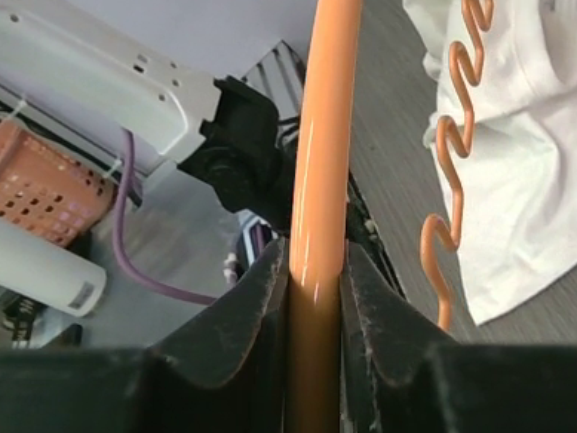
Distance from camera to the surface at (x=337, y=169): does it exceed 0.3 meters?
No.

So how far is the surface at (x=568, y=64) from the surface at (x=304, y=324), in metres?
Around 0.351 meters.

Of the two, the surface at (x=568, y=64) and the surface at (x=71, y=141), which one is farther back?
The surface at (x=71, y=141).

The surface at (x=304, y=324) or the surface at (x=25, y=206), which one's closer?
The surface at (x=304, y=324).

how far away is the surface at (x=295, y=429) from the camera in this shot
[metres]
Around 0.106 meters.

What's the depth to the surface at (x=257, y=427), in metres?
Around 0.071 meters.

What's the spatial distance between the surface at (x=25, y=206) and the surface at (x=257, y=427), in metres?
Around 0.861 meters.

